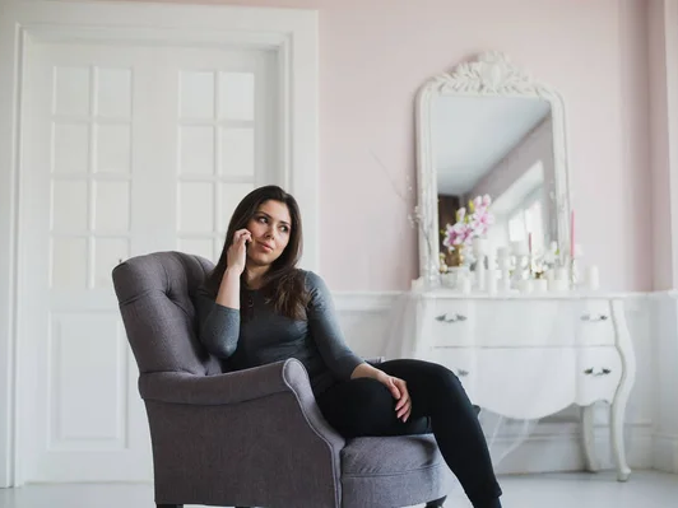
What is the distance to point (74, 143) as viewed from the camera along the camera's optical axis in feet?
12.7

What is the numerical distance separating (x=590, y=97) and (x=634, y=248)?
733mm

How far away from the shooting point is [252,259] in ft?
8.13

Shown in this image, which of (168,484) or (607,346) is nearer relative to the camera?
(168,484)

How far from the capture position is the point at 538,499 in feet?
10.7

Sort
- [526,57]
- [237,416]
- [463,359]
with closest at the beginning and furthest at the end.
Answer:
[237,416], [463,359], [526,57]

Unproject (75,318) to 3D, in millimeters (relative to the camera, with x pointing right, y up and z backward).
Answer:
(-1134, -280, -3793)

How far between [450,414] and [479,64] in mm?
2288

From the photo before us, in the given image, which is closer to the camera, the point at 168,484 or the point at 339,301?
the point at 168,484

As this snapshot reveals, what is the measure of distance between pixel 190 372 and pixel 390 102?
207 cm

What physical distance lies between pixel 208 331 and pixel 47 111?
201 centimetres

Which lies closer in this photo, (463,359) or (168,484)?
(168,484)

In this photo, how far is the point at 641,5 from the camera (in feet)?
13.5

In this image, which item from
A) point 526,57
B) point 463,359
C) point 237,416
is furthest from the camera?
point 526,57

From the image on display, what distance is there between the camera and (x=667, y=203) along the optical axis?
3948 millimetres

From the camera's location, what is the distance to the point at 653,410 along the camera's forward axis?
402 cm

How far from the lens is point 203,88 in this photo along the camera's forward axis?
3.93 m

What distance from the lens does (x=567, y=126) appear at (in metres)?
4.02

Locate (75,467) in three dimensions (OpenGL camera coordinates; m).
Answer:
(-1.12, -0.91, -3.75)

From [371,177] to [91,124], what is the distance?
1.26 meters

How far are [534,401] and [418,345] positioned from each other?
510 millimetres

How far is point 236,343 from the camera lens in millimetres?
2322

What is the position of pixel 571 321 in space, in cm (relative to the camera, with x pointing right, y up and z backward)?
(94, -27, -352)
